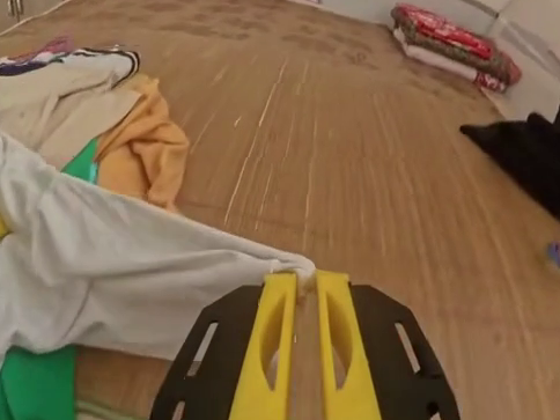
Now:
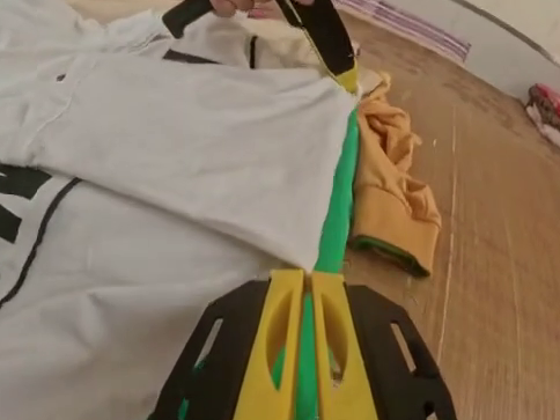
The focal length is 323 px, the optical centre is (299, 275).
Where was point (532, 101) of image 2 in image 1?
[397, 23]
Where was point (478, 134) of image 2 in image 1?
[306, 87]
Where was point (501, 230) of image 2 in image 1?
[298, 200]
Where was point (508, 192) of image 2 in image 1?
[325, 147]
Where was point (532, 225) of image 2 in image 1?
[352, 175]
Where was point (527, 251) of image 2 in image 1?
[332, 213]
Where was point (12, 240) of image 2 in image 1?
out of view
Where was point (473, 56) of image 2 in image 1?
out of view
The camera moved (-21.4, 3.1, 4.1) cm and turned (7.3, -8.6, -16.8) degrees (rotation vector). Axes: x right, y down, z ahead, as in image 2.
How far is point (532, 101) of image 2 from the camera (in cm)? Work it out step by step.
Match in image 1: (397, 23)
Lens distortion: too large to triangulate
Depth by eye ≈ 132.5 cm
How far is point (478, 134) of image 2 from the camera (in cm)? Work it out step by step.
Match in image 1: (306, 87)
Lens distortion: too large to triangulate
Depth by eye ≈ 71.3 cm
